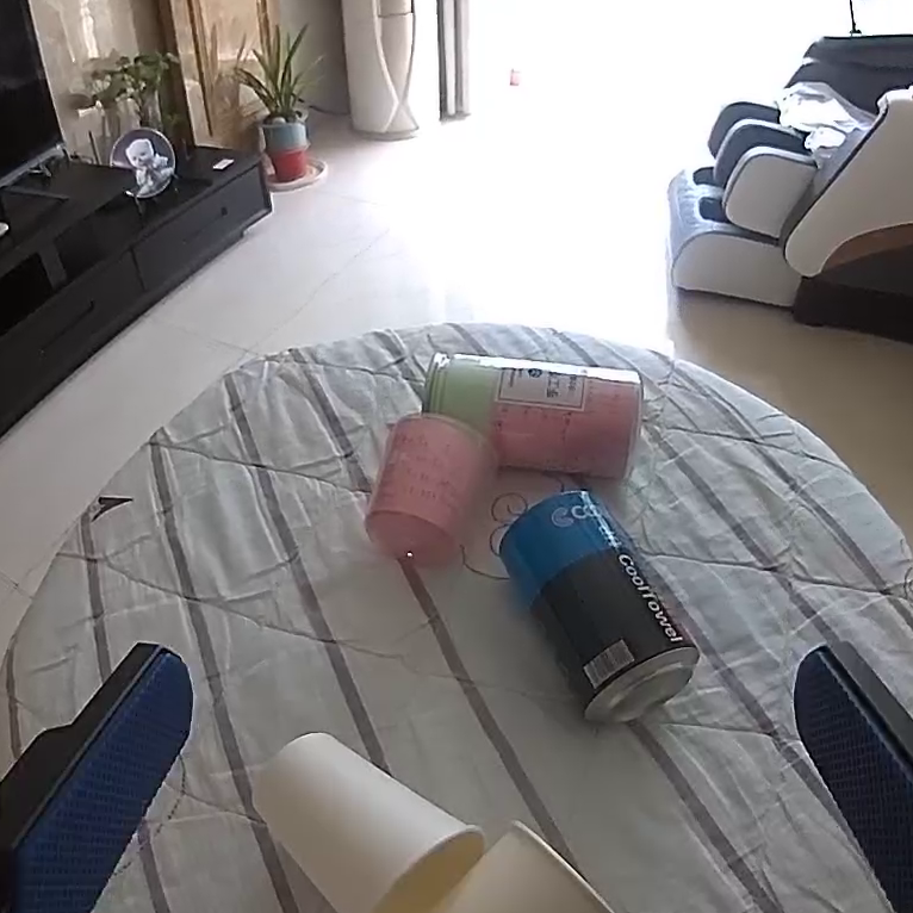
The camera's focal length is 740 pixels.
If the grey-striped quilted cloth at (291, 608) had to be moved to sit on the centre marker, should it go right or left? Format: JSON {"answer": "right"}
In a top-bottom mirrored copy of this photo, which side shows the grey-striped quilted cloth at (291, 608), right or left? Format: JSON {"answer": "left"}
